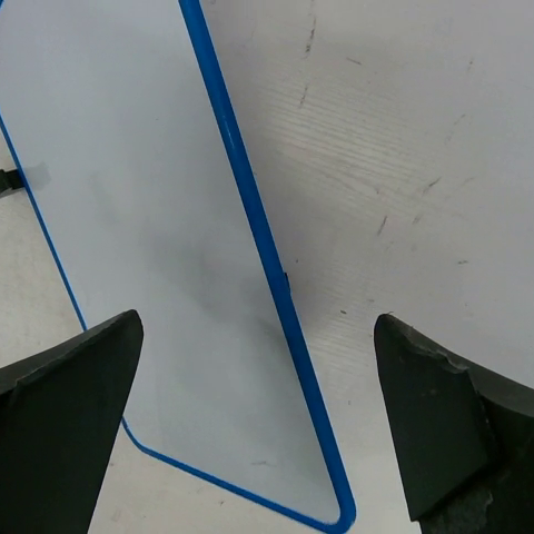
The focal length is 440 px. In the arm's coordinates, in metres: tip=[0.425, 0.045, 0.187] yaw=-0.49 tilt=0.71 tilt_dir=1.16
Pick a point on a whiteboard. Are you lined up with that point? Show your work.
Whiteboard: pixel (98, 94)
Going straight down, the gripper lands at: (264, 302)
Offset right in the image ≈ -0.083 m
Offset up in the image ≈ 0.090 m
Image right, in the arm's axes = (cos(yaw), sin(yaw)) = (cos(-0.49), sin(-0.49)) = (0.882, -0.471)
Image up, in the arm's axes = (-sin(yaw), cos(yaw)) = (0.471, 0.882)
Move = offset right * image right + offset up * image up = -0.083 * (0.882, -0.471) + 0.090 * (0.471, 0.882) = (-0.031, 0.118) m
New position = tip + move = (0.425, 0.045) + (-0.031, 0.118) = (0.394, 0.163) m
Distance to move = sqrt((-0.031)^2 + 0.118^2) = 0.122 m
Lined up (within 0.02 m)? 0.122 >= 0.02, so no
